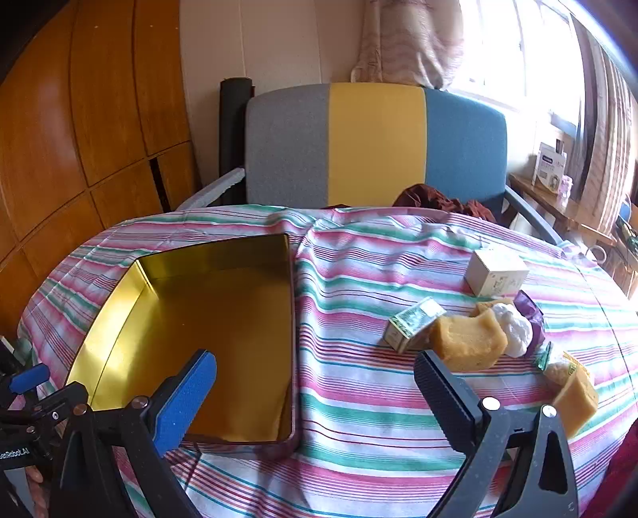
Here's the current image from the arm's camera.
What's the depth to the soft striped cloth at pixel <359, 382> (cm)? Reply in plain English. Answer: The distance from the camera to the soft striped cloth at pixel <359, 382> is 22.1 cm.
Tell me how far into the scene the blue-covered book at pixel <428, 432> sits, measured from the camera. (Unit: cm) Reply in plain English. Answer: The camera can't see the blue-covered book from here.
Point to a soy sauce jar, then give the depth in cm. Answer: This image doesn't seem to have a soy sauce jar in it.
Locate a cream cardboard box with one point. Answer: <497, 273>
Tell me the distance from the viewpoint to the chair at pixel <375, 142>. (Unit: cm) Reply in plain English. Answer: The chair at pixel <375, 142> sits 80.2 cm from the camera.
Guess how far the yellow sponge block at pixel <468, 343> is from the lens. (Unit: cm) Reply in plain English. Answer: The camera sees the yellow sponge block at pixel <468, 343> at a depth of 19.8 cm.
